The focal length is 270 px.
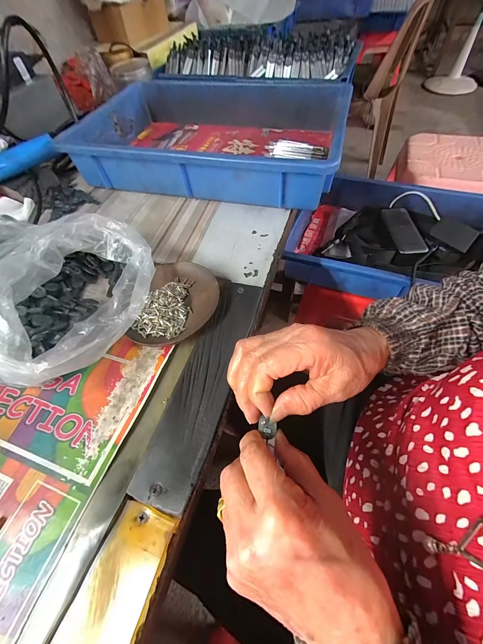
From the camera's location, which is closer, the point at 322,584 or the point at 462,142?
the point at 322,584

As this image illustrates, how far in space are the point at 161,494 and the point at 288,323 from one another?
924mm

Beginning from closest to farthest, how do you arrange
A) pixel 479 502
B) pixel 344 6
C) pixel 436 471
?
pixel 479 502 < pixel 436 471 < pixel 344 6

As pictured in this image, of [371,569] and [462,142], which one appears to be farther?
[462,142]

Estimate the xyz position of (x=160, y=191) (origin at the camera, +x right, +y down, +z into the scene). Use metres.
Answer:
(-0.134, -0.218, 0.449)

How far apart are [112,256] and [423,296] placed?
0.37 meters

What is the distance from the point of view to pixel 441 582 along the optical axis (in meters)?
0.18

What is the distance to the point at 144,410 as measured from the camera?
25.2cm

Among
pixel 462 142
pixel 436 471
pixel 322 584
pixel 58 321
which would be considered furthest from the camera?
pixel 462 142

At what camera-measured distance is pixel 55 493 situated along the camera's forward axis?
0.713 feet

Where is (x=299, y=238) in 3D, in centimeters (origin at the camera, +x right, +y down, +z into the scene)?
(13.1, -19.0, 61.3)

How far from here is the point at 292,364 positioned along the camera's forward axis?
0.628 ft

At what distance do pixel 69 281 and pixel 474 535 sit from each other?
438mm

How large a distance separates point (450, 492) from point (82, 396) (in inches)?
12.41

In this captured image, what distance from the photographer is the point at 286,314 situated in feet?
3.47

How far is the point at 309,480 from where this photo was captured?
0.17m

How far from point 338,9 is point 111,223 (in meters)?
1.53

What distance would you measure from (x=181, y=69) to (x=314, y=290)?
603 millimetres

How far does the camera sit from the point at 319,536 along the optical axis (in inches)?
5.34

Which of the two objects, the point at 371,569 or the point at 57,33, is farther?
the point at 57,33

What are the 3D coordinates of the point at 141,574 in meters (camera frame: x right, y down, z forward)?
(-0.070, 0.178, 0.190)

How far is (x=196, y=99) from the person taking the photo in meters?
0.55

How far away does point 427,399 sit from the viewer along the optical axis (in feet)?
0.83
